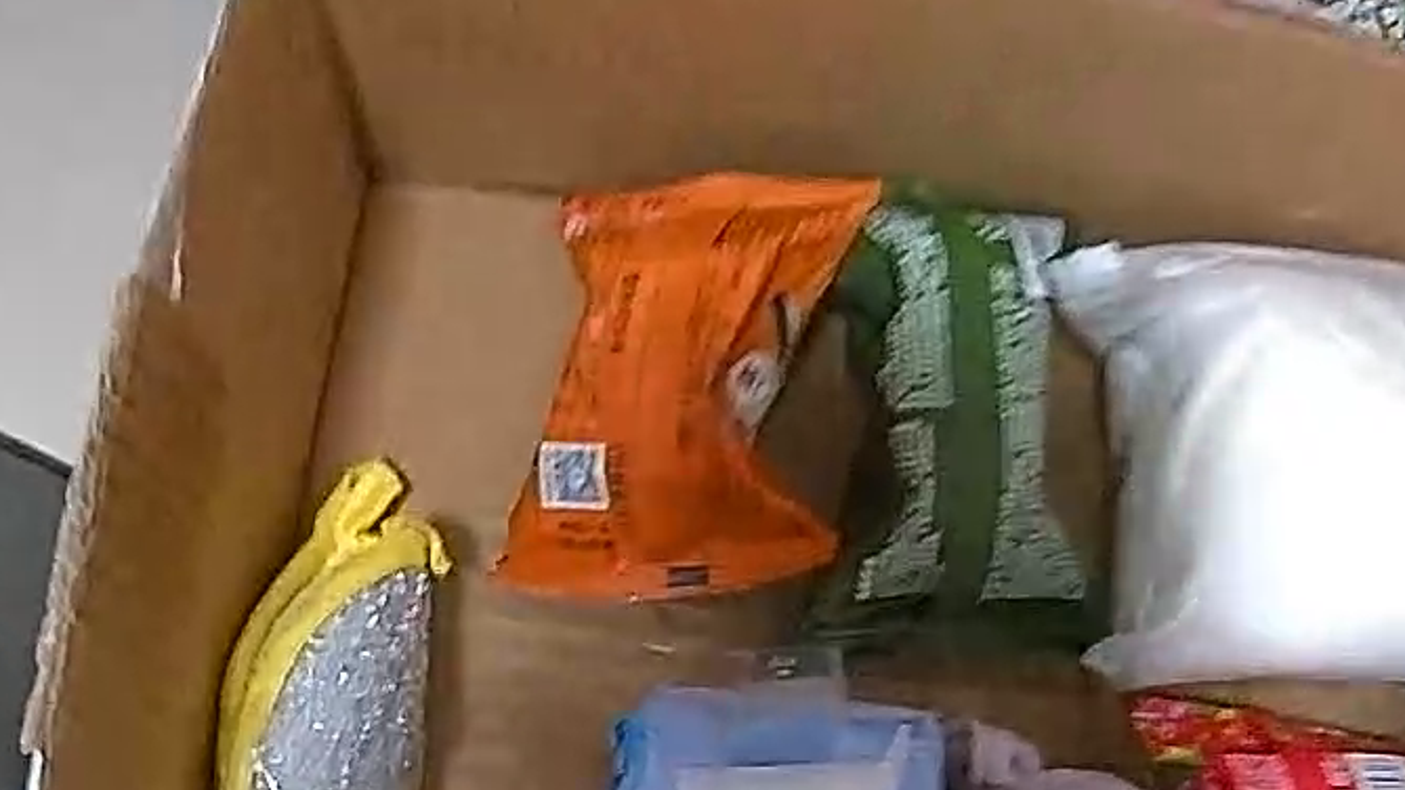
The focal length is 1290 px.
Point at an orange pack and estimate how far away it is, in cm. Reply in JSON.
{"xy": [681, 377], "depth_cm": 25.7}
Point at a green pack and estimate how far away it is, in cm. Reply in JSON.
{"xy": [954, 419], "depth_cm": 25.6}
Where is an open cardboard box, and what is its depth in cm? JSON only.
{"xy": [242, 354], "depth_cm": 24.6}
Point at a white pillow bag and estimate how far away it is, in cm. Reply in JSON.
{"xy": [1277, 442], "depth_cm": 24.5}
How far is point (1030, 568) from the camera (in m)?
0.26
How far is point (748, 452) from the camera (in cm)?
26.6
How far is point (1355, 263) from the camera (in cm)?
27.2
